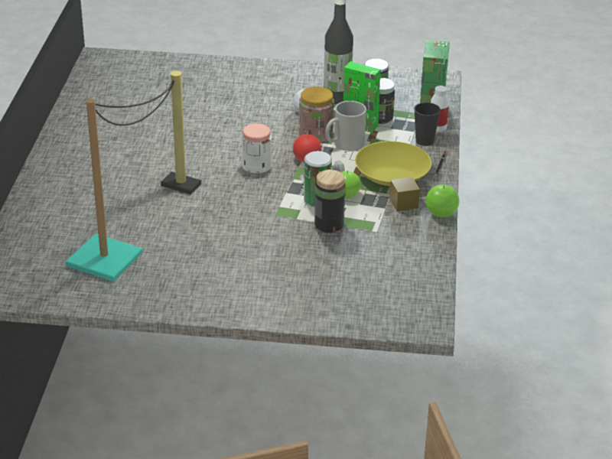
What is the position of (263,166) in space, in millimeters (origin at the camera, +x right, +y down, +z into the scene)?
(-105, -156, 3373)

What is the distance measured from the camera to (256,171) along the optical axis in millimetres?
3377

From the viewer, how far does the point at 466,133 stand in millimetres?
4907

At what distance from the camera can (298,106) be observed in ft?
11.78

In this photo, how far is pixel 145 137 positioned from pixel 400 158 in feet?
2.17

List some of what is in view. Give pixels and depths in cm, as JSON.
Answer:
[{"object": "box", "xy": [434, 68], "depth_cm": 353.5}, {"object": "jar", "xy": [330, 201], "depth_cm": 312.6}]

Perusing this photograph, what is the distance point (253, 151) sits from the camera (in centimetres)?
334.4

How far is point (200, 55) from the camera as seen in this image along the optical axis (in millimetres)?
3888

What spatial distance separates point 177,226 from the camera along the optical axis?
319.9cm

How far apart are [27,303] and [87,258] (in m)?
0.18

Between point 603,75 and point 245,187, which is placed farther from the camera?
point 603,75

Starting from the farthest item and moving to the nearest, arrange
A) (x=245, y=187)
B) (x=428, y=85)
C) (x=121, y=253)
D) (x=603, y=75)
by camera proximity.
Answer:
(x=603, y=75)
(x=428, y=85)
(x=245, y=187)
(x=121, y=253)

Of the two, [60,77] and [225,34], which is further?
[225,34]

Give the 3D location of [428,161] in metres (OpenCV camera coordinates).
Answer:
(0.303, -0.168, 3.378)

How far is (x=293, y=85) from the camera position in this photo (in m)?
3.75

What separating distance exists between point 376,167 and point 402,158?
0.07 m

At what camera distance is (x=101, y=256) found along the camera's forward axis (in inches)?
121.04

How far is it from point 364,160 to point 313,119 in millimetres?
176
